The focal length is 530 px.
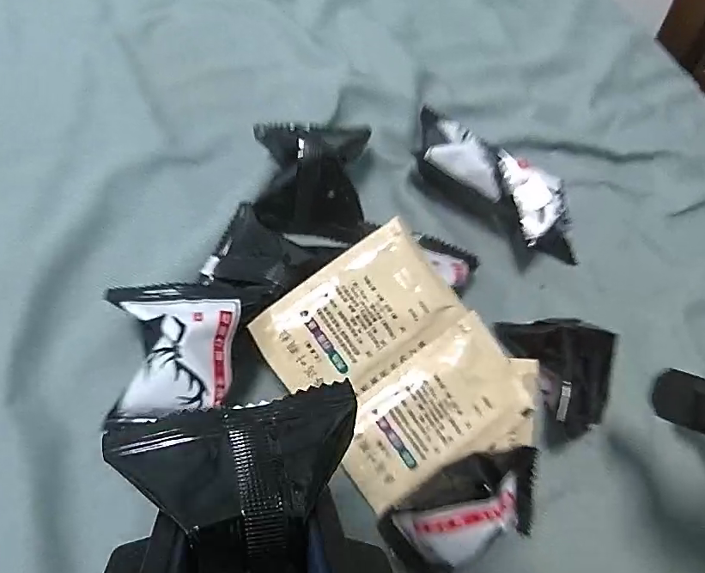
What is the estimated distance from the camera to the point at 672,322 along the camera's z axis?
273mm

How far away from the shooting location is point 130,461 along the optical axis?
0.100m

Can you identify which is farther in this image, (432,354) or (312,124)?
(312,124)

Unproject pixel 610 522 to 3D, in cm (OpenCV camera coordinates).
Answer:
(12.5, 10.1, 20.8)

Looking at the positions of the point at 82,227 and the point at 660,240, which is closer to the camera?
the point at 82,227

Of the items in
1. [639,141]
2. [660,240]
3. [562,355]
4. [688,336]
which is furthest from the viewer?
[639,141]

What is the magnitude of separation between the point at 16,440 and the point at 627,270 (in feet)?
1.060

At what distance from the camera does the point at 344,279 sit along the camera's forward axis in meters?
0.199

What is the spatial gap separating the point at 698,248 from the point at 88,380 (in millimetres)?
374

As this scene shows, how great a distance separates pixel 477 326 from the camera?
0.201 m

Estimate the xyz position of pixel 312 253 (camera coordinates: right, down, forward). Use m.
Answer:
(-0.016, -0.013, 0.214)

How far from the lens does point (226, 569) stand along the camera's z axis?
0.310 feet

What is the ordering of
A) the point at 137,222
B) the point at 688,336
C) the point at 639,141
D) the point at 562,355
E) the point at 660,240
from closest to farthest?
1. the point at 562,355
2. the point at 137,222
3. the point at 688,336
4. the point at 660,240
5. the point at 639,141

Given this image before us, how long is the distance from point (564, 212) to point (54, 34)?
354 millimetres

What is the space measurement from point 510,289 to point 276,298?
0.404 ft

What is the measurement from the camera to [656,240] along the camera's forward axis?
30.3 centimetres

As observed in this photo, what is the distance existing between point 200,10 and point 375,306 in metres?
0.281

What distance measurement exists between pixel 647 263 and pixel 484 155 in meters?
0.127

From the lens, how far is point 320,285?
7.79 inches

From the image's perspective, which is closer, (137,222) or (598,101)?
(137,222)

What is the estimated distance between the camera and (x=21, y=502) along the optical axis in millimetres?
160

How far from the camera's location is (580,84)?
377 millimetres

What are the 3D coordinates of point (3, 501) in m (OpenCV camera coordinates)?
(-0.132, 0.080, 0.158)
